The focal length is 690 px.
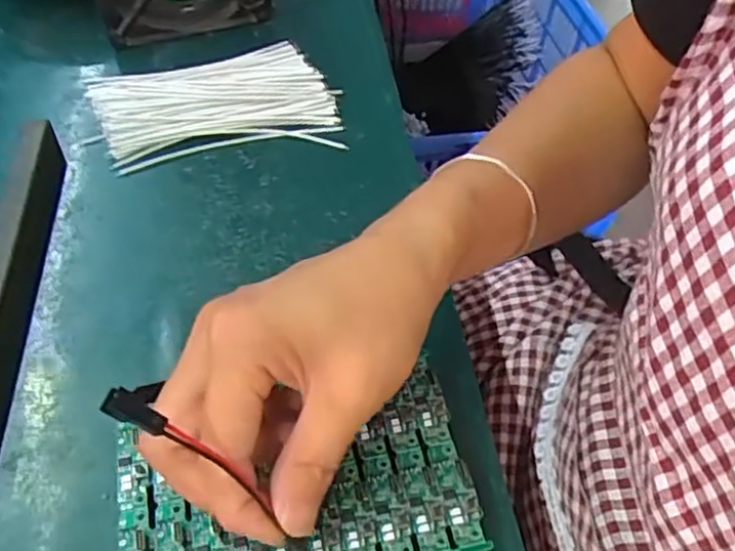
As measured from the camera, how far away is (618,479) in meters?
0.338

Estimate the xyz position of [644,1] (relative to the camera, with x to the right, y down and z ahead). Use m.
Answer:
(0.134, -0.133, 0.333)

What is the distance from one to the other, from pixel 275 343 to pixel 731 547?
0.553 feet

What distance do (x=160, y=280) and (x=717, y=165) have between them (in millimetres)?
268

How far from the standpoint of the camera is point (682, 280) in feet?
0.775

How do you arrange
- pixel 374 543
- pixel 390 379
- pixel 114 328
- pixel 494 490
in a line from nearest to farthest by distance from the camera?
pixel 390 379, pixel 374 543, pixel 494 490, pixel 114 328

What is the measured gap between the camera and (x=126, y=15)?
1.572 ft

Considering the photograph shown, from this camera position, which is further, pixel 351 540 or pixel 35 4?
pixel 35 4

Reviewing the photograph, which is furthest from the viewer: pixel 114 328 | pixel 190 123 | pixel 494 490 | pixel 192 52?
pixel 192 52

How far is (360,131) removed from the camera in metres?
0.446

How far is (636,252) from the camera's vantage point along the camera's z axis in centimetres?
49.3

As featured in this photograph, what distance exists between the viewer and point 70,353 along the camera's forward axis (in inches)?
13.46

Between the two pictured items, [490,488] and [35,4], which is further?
[35,4]

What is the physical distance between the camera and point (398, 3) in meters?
1.405

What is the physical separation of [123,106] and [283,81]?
4.07 inches

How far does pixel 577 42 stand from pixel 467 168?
90.9 centimetres

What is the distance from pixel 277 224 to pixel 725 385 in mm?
252

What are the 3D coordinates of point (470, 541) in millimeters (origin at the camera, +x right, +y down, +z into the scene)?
(40, 103, 268)

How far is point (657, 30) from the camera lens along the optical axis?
0.336 meters

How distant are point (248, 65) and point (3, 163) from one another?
166 mm

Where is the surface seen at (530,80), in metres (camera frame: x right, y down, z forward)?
(0.306, -0.366, 1.292)

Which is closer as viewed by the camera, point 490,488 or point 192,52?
point 490,488

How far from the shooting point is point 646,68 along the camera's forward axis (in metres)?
0.353
